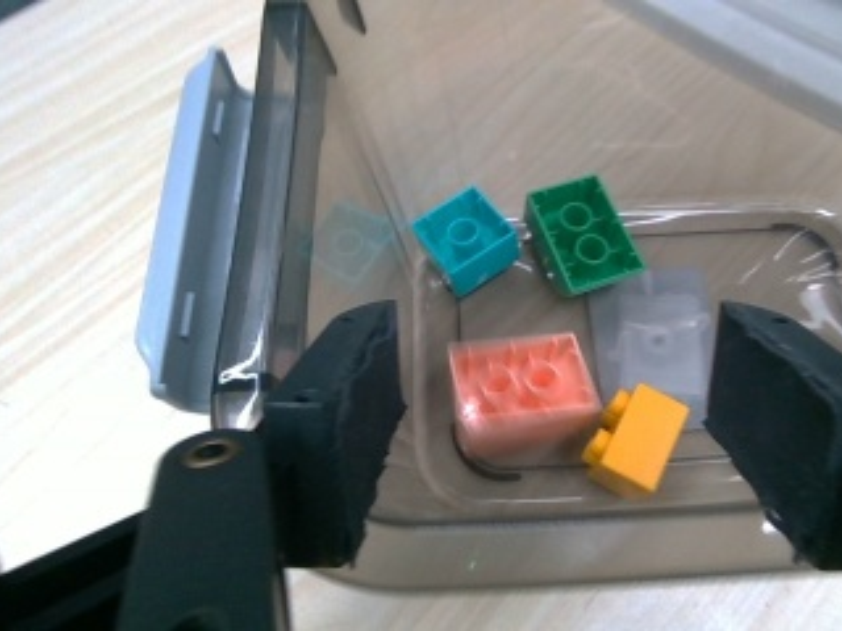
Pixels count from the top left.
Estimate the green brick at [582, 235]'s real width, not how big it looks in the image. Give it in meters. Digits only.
0.035
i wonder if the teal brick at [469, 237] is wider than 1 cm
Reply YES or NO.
YES.
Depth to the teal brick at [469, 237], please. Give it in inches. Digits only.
9.3
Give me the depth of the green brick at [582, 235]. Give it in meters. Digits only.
0.231
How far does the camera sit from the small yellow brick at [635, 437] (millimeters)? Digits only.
189
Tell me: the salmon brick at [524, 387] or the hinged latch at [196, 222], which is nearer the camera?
hinged latch
